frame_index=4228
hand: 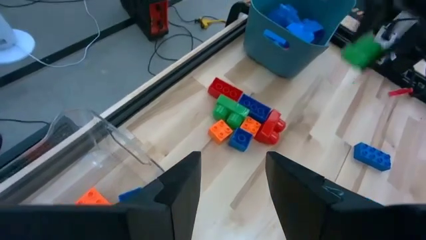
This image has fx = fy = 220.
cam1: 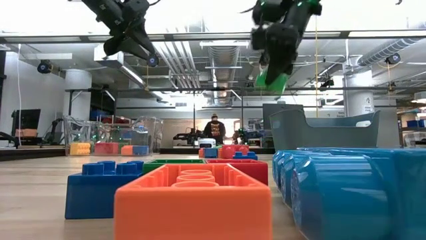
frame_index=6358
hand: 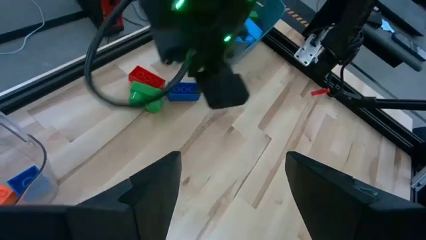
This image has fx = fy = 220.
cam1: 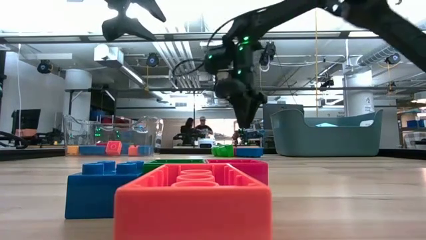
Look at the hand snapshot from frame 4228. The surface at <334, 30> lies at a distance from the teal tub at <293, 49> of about 16.9 cm.
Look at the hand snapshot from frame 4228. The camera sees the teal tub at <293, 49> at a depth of 42.6 cm.
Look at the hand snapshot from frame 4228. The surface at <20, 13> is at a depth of 150.6 cm.
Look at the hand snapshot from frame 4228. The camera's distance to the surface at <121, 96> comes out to 134.7 cm.
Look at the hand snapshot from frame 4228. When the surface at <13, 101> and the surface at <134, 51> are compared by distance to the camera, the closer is the surface at <13, 101>.
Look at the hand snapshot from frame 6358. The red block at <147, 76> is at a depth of 42.6 cm.
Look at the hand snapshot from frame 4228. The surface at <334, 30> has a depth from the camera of 50.7 cm.
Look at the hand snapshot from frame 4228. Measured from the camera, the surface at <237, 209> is 34.6 cm away.
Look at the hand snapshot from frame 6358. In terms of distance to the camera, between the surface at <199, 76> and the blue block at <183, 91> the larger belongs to the blue block at <183, 91>.
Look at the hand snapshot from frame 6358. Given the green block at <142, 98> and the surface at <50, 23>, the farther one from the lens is the surface at <50, 23>.
